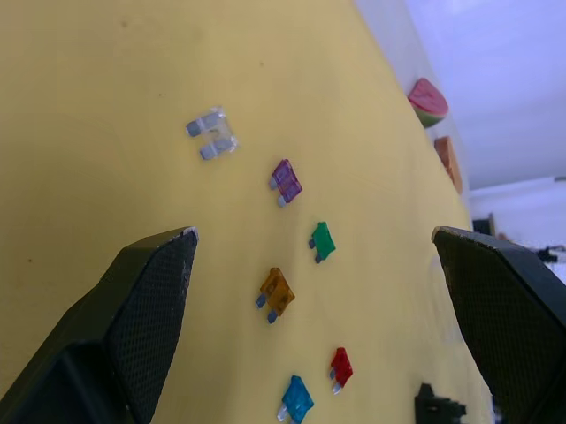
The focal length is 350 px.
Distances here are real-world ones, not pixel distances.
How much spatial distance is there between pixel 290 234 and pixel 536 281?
11.0 centimetres

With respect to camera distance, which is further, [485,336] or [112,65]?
[112,65]

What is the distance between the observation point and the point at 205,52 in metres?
0.136

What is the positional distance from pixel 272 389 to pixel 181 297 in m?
0.074

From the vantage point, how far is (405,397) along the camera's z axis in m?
0.247

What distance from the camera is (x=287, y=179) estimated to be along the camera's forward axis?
0.168 meters

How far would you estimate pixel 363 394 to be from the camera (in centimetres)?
19.6

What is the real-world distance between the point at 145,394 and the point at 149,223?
2.02 inches

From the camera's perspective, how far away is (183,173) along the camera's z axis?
0.117 metres

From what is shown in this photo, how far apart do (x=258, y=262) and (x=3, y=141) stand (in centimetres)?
9.2

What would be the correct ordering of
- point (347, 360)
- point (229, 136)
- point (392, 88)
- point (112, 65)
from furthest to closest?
1. point (392, 88)
2. point (347, 360)
3. point (229, 136)
4. point (112, 65)

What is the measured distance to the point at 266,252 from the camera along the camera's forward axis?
0.484 feet

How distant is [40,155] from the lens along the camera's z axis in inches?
3.25

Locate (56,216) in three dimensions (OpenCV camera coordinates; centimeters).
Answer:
(-5.5, 0.2, 8.3)

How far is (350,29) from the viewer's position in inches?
11.35

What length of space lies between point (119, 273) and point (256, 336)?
0.079m

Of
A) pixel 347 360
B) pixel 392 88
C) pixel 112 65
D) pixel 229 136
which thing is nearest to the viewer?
pixel 112 65

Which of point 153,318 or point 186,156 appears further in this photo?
point 186,156

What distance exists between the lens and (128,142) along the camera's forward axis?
10.2 centimetres

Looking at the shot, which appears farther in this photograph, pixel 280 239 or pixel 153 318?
pixel 280 239

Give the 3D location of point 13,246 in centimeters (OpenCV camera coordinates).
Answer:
(-5.9, 0.8, 7.5)

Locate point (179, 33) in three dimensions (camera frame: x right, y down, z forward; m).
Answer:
(-0.038, -0.066, 0.127)

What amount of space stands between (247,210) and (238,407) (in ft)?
0.237
